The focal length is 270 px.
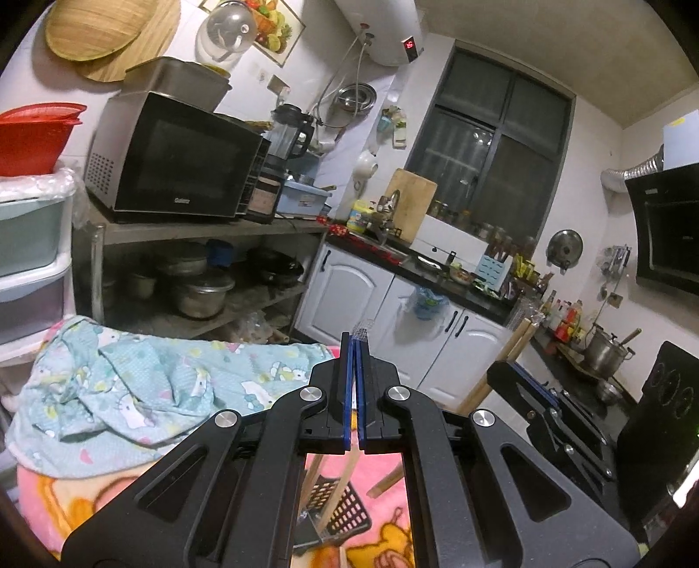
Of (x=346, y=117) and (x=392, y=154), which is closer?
(x=346, y=117)

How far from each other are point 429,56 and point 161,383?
250.5 cm

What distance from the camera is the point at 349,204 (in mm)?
1842

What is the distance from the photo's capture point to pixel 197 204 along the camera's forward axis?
589 millimetres

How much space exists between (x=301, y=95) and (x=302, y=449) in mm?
1559

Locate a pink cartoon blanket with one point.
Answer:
(385, 538)

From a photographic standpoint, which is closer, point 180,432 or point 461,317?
point 180,432

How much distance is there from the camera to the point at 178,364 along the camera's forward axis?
1.228ft

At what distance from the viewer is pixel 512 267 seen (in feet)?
5.397

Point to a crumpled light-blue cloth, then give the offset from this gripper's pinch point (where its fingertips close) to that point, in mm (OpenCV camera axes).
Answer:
(144, 393), offset (-320, 147, 172)

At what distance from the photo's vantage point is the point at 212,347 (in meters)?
0.536

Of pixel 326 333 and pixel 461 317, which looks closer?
pixel 461 317

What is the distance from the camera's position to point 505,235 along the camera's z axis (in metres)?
1.682

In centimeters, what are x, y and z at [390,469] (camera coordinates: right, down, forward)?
(7.7, 36.1, 40.9)

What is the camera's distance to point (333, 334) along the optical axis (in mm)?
1559

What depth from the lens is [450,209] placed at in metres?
1.803

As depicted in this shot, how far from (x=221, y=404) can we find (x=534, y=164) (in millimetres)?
2299

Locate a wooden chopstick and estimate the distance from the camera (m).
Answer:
(339, 485), 0.247 m

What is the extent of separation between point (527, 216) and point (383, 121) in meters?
1.248

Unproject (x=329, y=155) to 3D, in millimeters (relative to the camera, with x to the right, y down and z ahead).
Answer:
(-129, -806, 1645)
